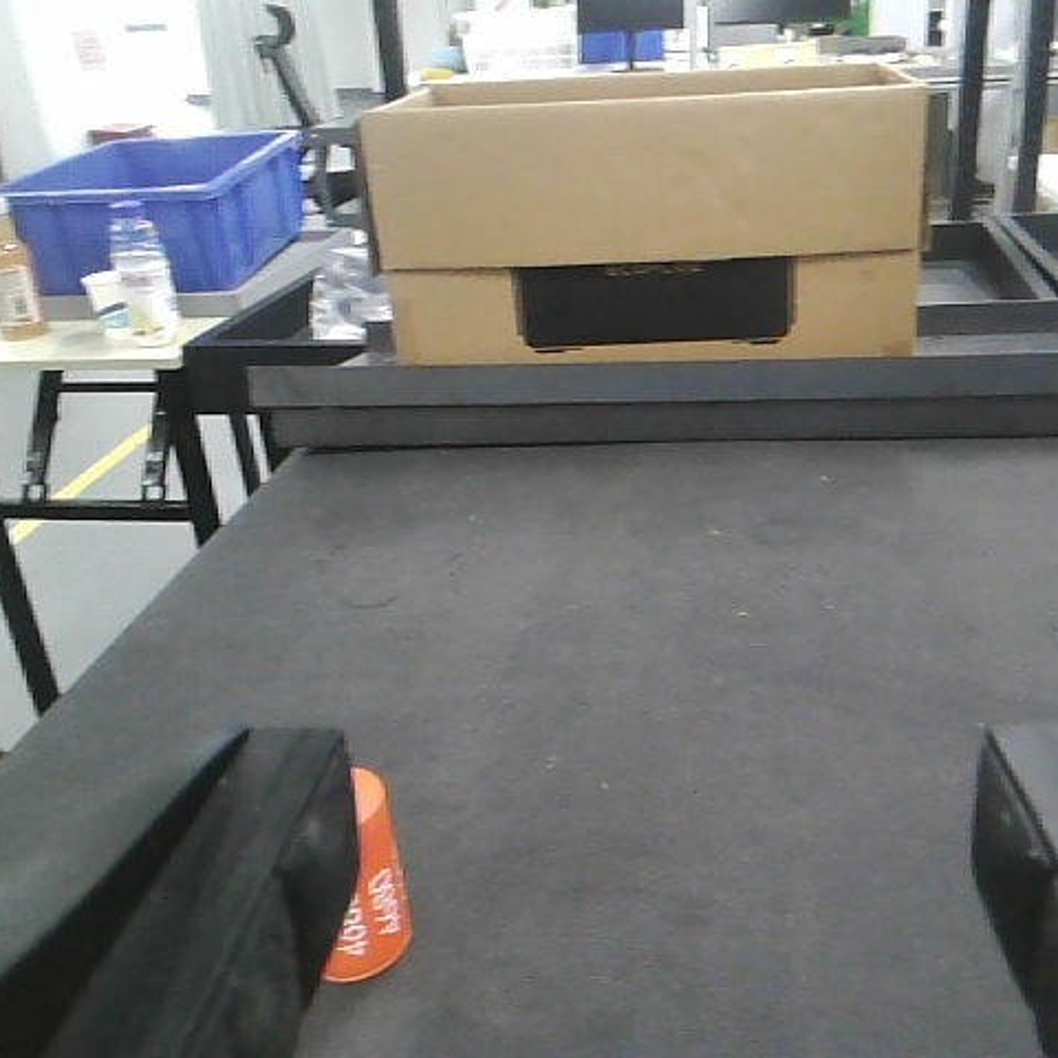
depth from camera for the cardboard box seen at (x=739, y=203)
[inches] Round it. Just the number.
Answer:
35
